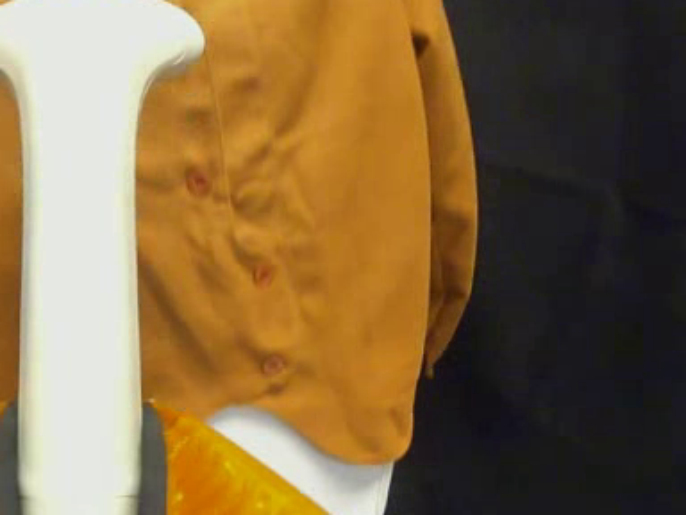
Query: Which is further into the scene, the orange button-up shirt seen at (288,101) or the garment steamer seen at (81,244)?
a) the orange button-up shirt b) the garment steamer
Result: a) the orange button-up shirt
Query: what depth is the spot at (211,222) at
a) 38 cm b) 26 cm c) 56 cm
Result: a) 38 cm
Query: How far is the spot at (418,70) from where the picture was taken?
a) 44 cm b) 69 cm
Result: a) 44 cm
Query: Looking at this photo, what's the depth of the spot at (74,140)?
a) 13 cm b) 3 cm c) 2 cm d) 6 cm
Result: a) 13 cm
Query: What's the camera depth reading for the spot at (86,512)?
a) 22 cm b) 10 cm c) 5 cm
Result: b) 10 cm
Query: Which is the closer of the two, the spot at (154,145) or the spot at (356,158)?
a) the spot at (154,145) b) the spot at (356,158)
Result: a) the spot at (154,145)
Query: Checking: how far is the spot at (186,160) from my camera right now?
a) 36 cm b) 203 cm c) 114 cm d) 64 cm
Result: a) 36 cm
